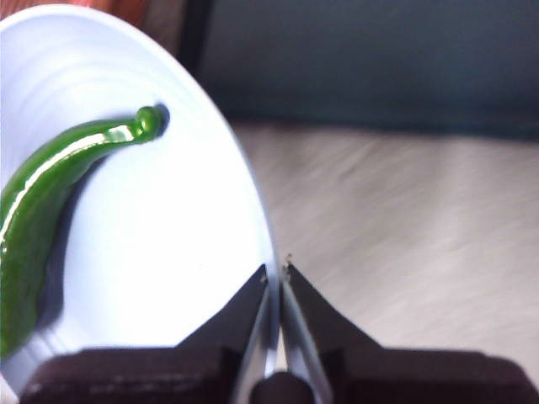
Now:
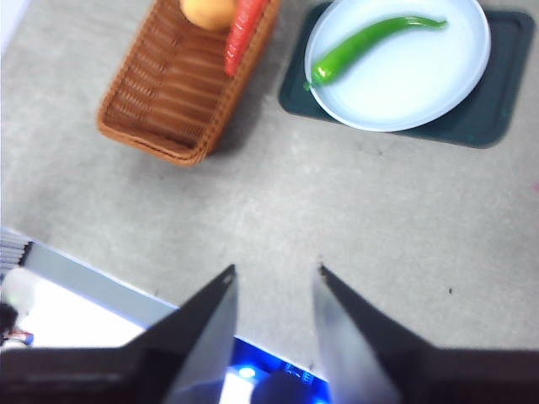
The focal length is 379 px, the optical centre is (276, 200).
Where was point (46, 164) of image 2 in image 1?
out of view
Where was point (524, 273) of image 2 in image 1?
out of view
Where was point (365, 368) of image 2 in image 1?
on the gripper
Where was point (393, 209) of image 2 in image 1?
[380, 281]
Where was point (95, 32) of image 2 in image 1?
out of view
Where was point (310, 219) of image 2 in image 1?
hidden
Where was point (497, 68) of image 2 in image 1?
out of view
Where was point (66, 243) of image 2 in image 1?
out of view
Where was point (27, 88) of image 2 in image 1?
out of view
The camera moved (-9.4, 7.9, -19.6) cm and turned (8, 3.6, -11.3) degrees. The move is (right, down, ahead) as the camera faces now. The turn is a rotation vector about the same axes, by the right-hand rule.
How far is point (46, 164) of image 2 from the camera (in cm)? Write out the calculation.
Match in image 1: out of view, so can't triangulate
Depth by eye ≈ 62.5 cm
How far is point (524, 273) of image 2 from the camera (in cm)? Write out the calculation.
Match in image 1: out of view, so can't triangulate
Depth by eye ≈ 35.9 cm
